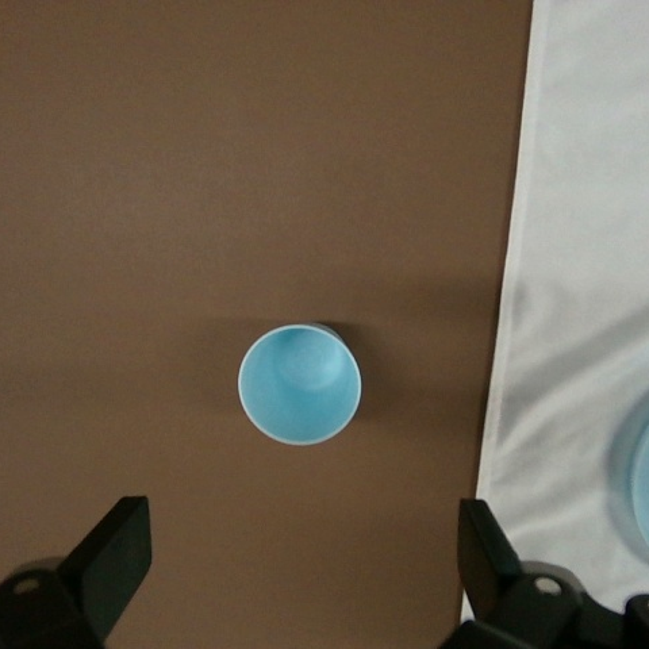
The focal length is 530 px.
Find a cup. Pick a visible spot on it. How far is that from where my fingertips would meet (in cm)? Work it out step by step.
Where the fingertips would meet: at (303, 528), depth: about 16.4 cm
Cup: at (300, 384), depth: about 40.2 cm
Ahead = object depth - fingertip depth = 40.2 - 16.4 = 23.8 cm
Right of the fingertips: about -1.7 cm
Down from the fingertips: about -2.1 cm
Total distance = sqrt(ahead^2 + right^2 + down^2) = sqrt(23.8^2 + (-1.7)^2 + (-2.1)^2) = 24.0 cm
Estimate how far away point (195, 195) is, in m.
0.389
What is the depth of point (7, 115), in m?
0.384
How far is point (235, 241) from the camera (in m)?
0.394
